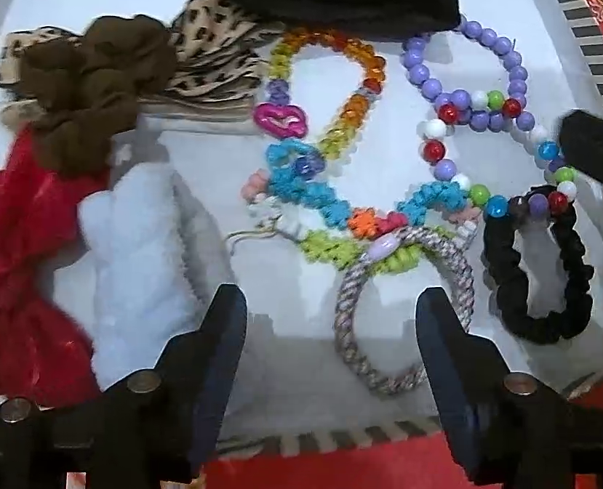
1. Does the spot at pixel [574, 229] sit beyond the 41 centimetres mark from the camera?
No.
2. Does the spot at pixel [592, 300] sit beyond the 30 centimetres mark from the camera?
No.
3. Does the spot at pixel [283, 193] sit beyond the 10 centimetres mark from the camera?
Yes.
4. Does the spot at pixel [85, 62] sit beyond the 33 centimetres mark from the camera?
No.
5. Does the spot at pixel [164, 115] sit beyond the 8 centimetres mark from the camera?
Yes.
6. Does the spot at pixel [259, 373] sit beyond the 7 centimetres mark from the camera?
Yes.
